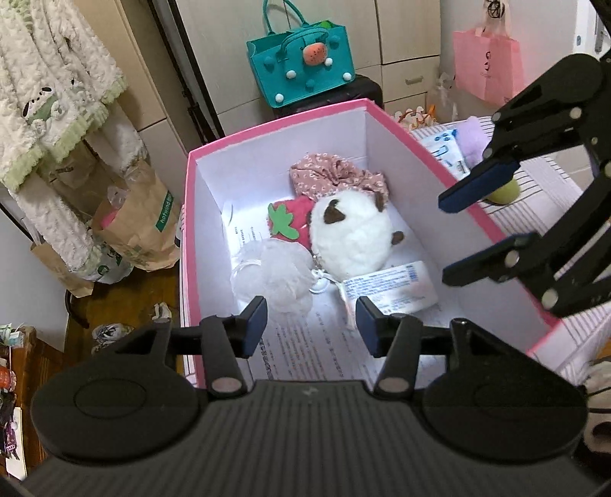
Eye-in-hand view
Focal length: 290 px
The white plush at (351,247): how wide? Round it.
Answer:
roughly 7 cm
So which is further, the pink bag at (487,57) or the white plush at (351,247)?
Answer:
the pink bag
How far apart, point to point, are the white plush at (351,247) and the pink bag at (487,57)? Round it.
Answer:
roughly 100 cm
